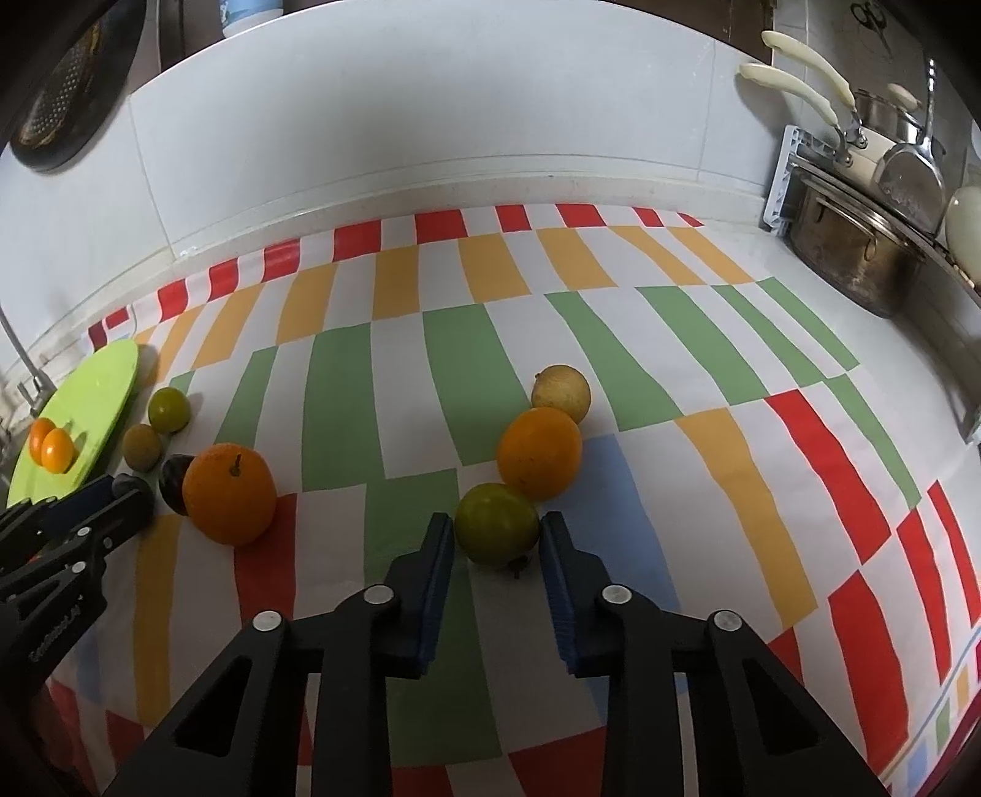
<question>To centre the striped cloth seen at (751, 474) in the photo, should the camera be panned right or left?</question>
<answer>Right.</answer>
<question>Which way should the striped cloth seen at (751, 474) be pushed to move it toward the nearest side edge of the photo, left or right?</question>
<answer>Right.</answer>
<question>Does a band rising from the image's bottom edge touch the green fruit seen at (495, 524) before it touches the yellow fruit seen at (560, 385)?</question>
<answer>Yes.</answer>
